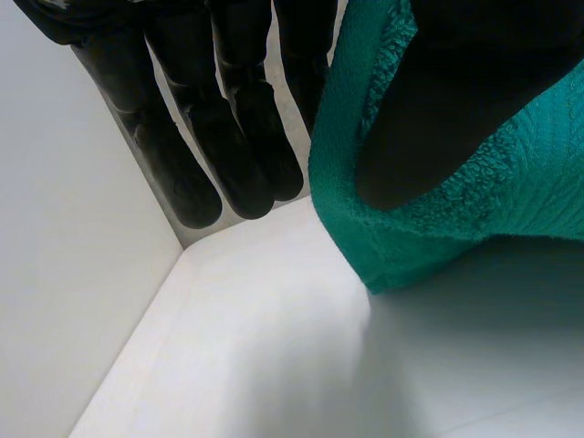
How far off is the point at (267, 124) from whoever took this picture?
13.4 centimeters.
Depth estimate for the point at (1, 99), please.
38.8 centimeters.
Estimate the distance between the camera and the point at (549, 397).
16.8 centimeters.
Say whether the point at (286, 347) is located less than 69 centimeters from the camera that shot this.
Yes.
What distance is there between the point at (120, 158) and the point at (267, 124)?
54.4 centimeters.
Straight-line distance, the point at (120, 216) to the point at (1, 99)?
19.9 centimeters.
